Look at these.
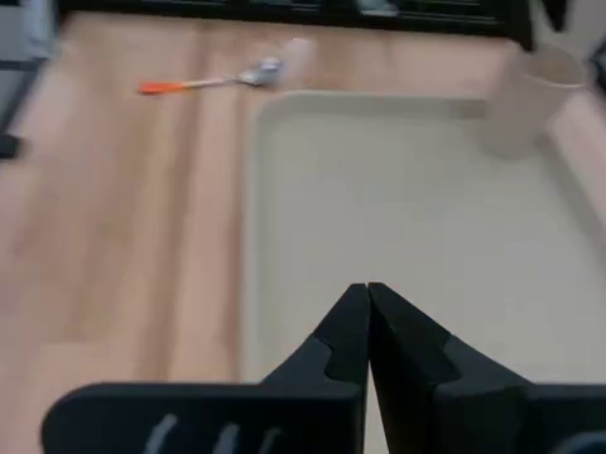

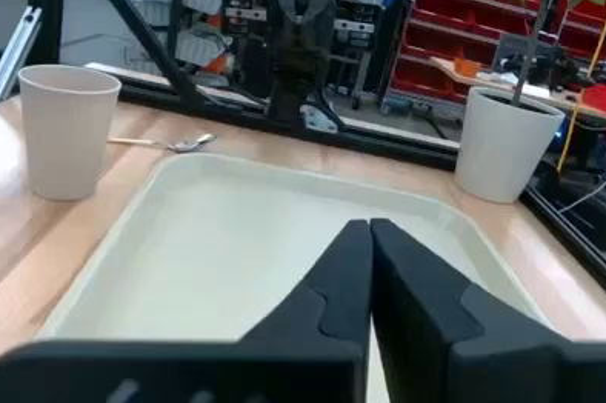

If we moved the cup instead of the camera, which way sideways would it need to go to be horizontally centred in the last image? Right.
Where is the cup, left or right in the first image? Right.
